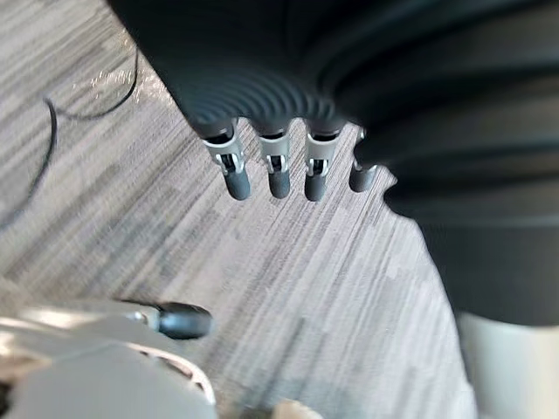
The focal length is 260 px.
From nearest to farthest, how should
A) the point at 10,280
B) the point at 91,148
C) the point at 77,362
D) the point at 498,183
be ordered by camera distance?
1. the point at 498,183
2. the point at 77,362
3. the point at 10,280
4. the point at 91,148

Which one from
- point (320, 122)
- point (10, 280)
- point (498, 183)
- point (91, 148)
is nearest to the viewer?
point (498, 183)

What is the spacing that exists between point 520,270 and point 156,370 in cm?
19.2

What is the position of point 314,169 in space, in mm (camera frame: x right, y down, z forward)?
(17, -30, 164)

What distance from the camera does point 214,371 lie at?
52.7 cm

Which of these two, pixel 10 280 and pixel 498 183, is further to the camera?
pixel 10 280

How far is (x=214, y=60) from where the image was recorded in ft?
0.232

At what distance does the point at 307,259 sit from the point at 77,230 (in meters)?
0.487

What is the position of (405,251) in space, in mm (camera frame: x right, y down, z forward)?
(349, 101, 777)

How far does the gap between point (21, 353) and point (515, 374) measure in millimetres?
214

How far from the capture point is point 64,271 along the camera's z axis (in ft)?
1.607

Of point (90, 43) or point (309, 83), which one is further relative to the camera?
point (90, 43)

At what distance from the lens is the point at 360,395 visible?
0.609 m

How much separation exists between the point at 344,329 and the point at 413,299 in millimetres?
240

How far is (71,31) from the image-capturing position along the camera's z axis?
0.626 metres

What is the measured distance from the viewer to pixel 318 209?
2.334 feet

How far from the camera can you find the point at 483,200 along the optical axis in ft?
0.184

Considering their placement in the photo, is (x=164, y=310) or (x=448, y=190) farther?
(x=164, y=310)

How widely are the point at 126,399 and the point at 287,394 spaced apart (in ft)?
1.685

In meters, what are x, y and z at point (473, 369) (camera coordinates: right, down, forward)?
(0.056, 0.046, 0.079)

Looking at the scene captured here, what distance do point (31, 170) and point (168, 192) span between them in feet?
0.820

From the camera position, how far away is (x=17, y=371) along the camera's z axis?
127 millimetres

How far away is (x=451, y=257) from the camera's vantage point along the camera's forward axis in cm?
6.9
